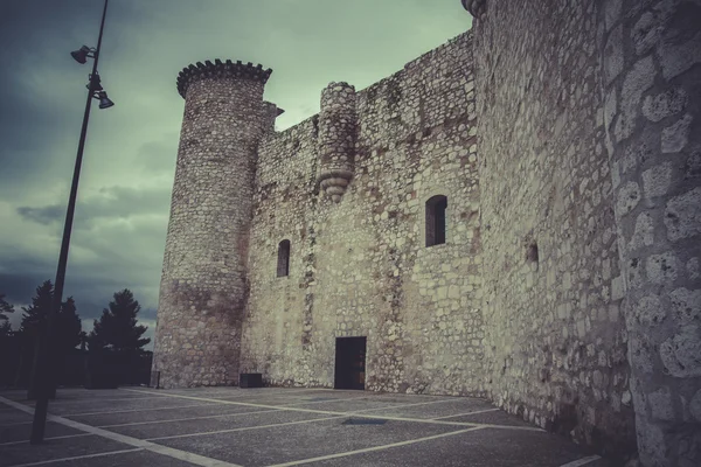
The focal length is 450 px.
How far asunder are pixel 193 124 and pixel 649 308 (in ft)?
57.6

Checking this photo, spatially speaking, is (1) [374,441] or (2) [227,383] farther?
(2) [227,383]

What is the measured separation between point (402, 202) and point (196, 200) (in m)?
8.43

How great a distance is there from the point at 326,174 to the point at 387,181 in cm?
205

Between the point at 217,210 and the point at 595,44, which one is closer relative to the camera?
the point at 595,44

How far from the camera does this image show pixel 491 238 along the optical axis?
8.36 metres

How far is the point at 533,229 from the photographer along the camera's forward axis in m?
5.31

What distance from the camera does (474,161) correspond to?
1022cm

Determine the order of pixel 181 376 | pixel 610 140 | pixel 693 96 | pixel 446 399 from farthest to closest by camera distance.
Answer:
pixel 181 376
pixel 446 399
pixel 610 140
pixel 693 96

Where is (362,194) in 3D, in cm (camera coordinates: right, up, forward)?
(35, 111, 1284)

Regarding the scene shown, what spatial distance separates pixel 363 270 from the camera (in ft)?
40.2

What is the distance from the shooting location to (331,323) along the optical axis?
1277 cm

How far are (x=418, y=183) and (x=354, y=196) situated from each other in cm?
232

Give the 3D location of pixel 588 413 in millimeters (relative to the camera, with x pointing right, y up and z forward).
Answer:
(1899, -1442, 3619)

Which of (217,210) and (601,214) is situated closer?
(601,214)

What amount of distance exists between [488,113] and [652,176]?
263 inches

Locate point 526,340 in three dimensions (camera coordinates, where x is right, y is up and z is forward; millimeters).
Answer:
(2173, -1321, 5598)

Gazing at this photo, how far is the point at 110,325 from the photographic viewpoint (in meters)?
50.2

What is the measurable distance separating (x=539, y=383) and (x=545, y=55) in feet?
11.6

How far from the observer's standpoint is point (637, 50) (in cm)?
234

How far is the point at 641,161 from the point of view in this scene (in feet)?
7.47

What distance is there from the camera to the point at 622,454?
3004 millimetres

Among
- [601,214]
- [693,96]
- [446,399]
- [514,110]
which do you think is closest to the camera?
[693,96]
